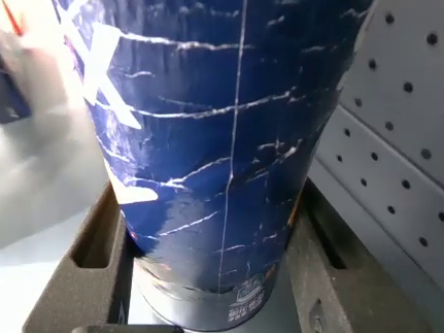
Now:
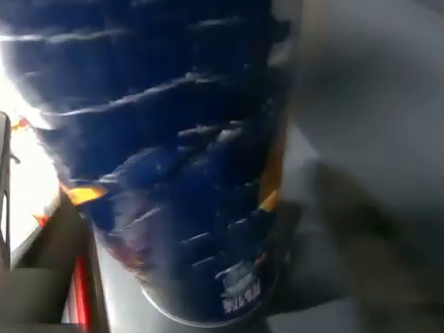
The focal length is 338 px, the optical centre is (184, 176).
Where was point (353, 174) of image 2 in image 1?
hidden
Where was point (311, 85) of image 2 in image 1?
hidden
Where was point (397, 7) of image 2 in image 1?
hidden
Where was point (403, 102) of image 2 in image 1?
hidden
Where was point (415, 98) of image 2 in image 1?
hidden
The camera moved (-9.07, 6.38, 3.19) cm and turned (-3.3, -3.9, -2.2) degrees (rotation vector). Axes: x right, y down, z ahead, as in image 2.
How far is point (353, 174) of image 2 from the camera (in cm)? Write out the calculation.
Match in image 1: hidden, so can't triangulate
Depth by eye ≈ 18.1 cm
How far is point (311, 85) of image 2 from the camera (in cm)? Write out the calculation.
Match in image 1: hidden, so can't triangulate
Depth by eye ≈ 22.7 cm
